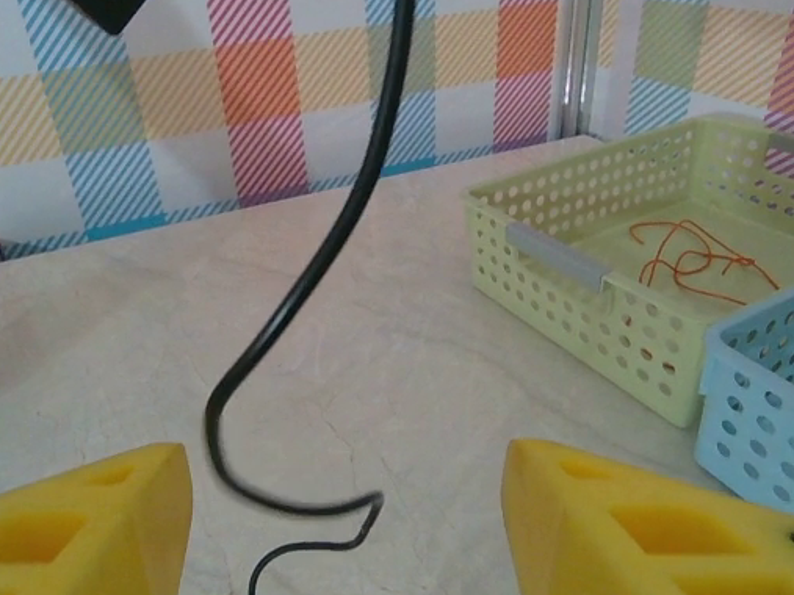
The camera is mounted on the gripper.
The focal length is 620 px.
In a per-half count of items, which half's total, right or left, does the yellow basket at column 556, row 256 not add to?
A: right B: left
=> B
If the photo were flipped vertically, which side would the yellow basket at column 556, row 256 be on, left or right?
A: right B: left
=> A
